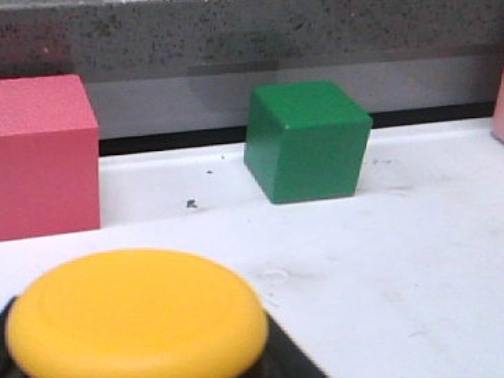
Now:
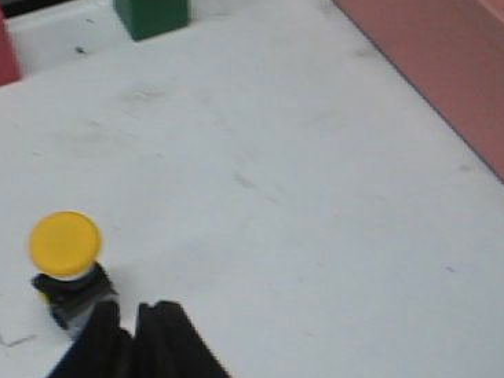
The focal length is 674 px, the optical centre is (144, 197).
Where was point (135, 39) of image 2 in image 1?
[274, 201]
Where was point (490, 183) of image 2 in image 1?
out of view
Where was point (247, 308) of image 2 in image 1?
out of view
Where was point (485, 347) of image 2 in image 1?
out of view
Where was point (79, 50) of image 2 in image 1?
[190, 203]
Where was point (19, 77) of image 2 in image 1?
[99, 225]
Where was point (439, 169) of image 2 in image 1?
out of view
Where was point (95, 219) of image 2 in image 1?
out of view
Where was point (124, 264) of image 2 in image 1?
out of view
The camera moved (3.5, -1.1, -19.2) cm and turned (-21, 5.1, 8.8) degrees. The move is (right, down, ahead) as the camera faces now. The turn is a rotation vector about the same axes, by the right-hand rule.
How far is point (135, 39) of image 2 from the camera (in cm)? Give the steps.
In image 1: (274, 201)
Lens distortion: small
With the camera's turn undone = (274, 201) rotated by (21, -5.1, -8.8) degrees = (199, -72)
Parallax in y = -72 - 39 = -111 px
Pixels from centre = -72 - 197 = -269 px
Depth = (focal length * move down - pixels from centre * move ahead) / parallax = (674 * (-1.1) - (-269) * (-19.2)) / (-111) = (-741.4 - 5164.8) / (-111) = -5906.2 / (-111) = 53.2 cm
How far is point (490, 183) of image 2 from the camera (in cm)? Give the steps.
In image 1: out of view, so can't triangulate
Depth by eye ~ 44.1 cm
